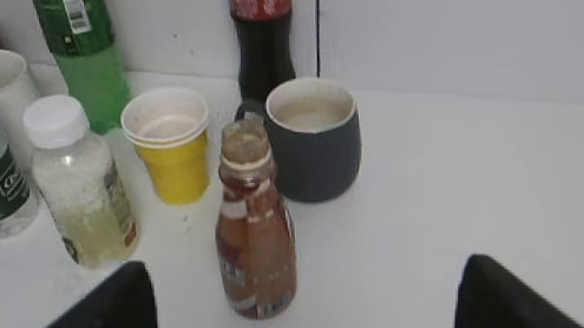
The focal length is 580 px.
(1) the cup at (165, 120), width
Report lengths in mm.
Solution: 58 mm
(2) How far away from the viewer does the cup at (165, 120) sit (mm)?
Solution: 518 mm
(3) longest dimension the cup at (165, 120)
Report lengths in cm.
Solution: 10.0 cm
